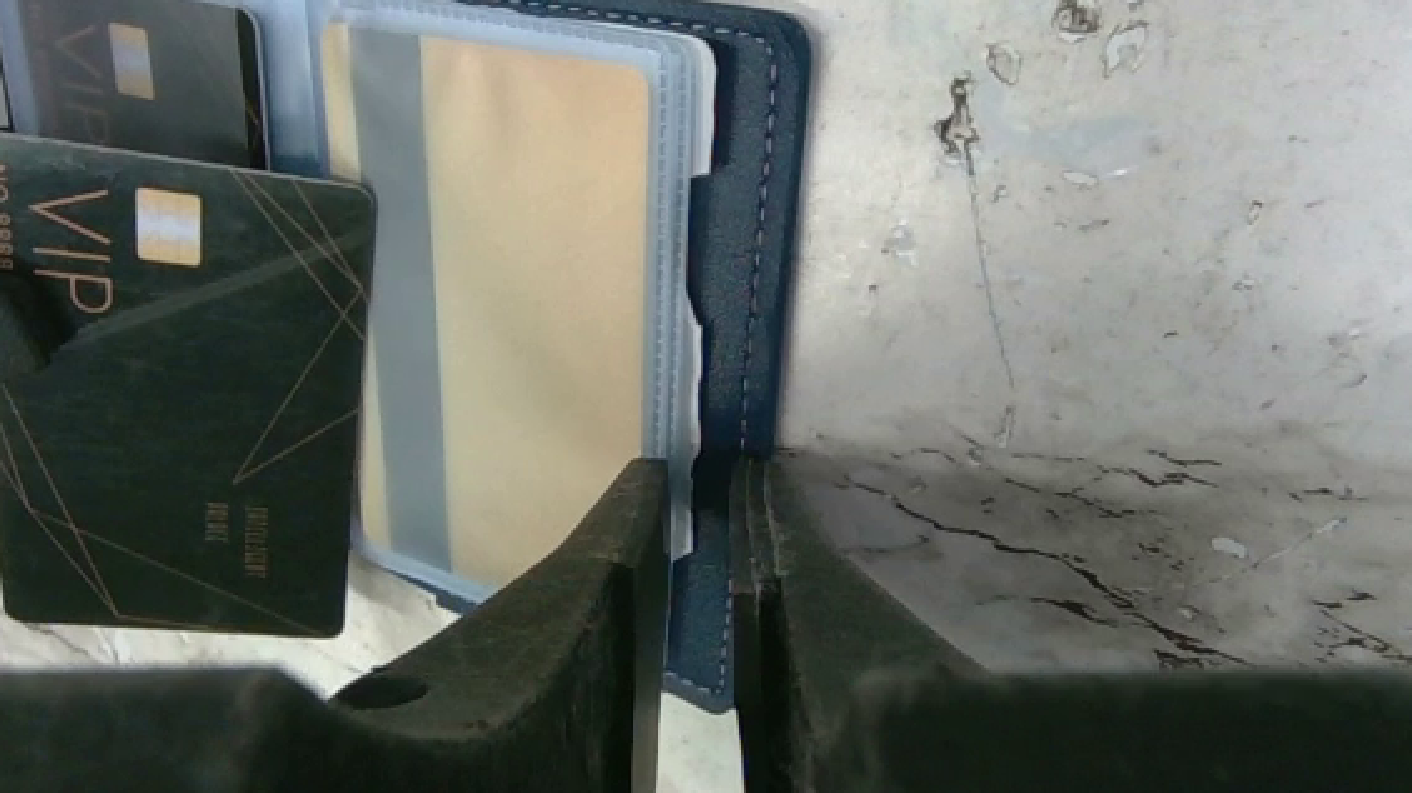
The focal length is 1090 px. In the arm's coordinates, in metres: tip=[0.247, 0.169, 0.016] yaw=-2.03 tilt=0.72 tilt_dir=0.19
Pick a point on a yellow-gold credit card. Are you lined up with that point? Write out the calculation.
Yellow-gold credit card: pixel (514, 303)
Where the gripper would land if lowered straight down: (730, 462)
Offset right in the picture ≈ -0.030 m
Offset up in the picture ≈ 0.022 m
Picture right, in the arm's axes = (cos(yaw), sin(yaw)) = (cos(-2.03), sin(-2.03)) = (-0.443, -0.896)
Picture up, in the arm's axes = (-sin(yaw), cos(yaw)) = (0.896, -0.443)
Move = offset right · picture right + offset up · picture up = -0.030 · (-0.443, -0.896) + 0.022 · (0.896, -0.443) = (0.033, 0.017) m
Goal = tip + move = (0.247, 0.169) + (0.033, 0.017) = (0.280, 0.186) m
Length of the move = √(0.033² + 0.017²) = 0.037 m
Lined up (within 0.02 m)? 0.037 ≥ 0.02, so no
